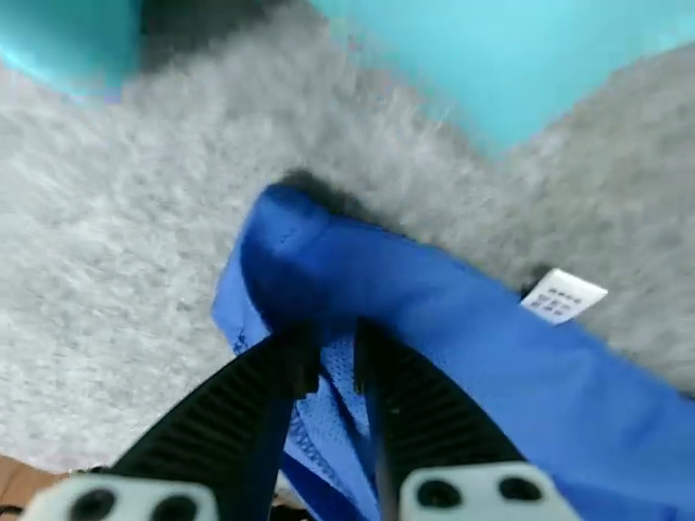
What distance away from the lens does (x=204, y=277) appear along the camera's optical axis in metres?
0.14

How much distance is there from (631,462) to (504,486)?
0.12 metres

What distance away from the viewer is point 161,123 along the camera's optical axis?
106 mm

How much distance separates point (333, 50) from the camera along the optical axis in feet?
0.31

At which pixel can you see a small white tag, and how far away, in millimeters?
(561, 296), 130 millimeters

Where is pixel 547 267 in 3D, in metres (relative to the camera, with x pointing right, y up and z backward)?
(0.057, -0.003, -0.131)

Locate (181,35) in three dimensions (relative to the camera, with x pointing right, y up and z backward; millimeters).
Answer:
(-29, 41, -94)

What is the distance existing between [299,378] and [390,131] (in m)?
0.06

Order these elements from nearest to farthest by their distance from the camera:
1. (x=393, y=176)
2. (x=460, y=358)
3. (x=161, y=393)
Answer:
(x=393, y=176), (x=460, y=358), (x=161, y=393)

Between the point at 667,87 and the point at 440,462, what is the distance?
0.278ft

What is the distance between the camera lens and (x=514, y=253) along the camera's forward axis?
0.13 m

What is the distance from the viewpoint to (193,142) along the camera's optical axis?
0.356ft

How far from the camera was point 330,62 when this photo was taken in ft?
0.32

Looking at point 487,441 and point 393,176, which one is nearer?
point 487,441

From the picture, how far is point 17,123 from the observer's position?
107 mm

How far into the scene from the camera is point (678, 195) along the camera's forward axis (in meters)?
0.12

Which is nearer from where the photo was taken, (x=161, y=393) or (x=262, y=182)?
(x=262, y=182)

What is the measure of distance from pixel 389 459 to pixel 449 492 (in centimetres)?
1.2
